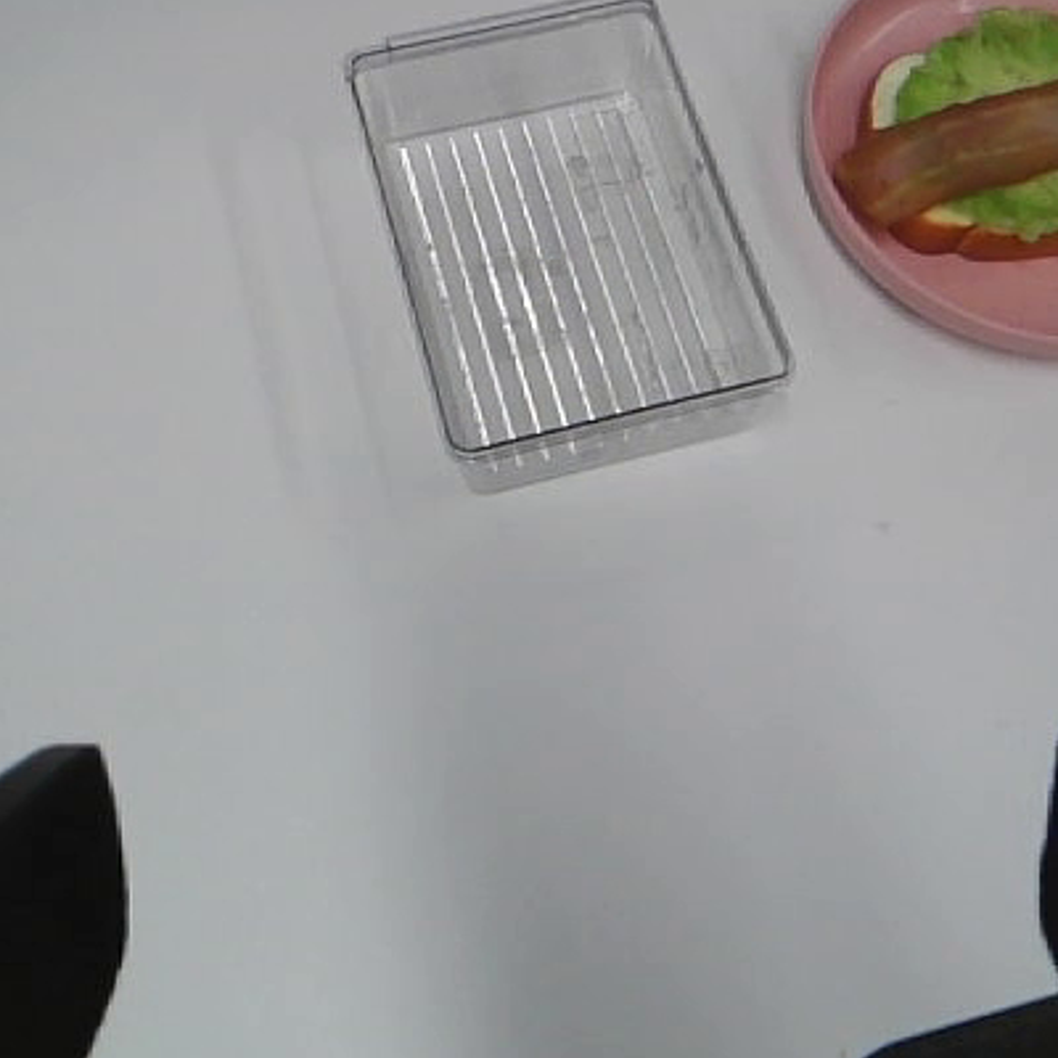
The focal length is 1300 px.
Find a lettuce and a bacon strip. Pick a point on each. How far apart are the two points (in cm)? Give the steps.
Lettuce: pixel (1014, 48), depth ~ 56.6 cm
Bacon strip: pixel (1001, 141), depth ~ 54.2 cm
Offset in the image plane ~ 4.8 cm
Depth offset = 56.6 - 54.2 = 2.4 cm
Distance = sqrt(offset in the image plane**2 + depth offset**2) = sqrt(4.8**2 + 2.4**2) = 5.4 cm
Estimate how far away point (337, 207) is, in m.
0.561
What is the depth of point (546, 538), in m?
0.505
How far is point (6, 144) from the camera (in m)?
0.567
